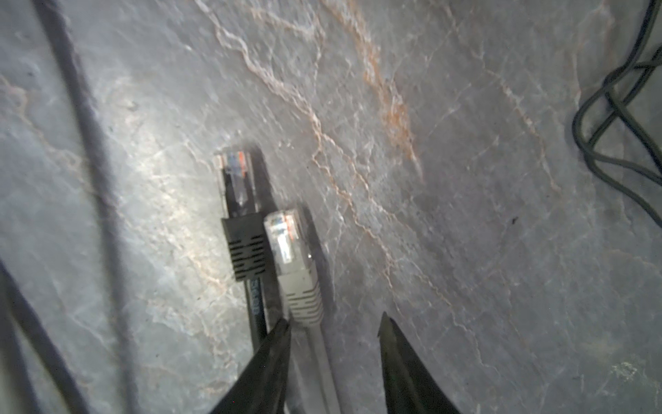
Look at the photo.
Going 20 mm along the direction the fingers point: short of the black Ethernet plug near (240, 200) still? No
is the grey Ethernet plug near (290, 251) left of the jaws Yes
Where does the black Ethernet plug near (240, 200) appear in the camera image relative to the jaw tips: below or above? In the camera image, the black Ethernet plug near (240, 200) is above the jaw tips.
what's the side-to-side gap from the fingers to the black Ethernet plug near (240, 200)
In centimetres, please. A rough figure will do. Something like 3 cm to the left.
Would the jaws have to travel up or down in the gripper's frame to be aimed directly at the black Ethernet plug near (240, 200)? Go up.
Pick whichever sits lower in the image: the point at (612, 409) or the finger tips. The point at (612, 409) is lower in the image.
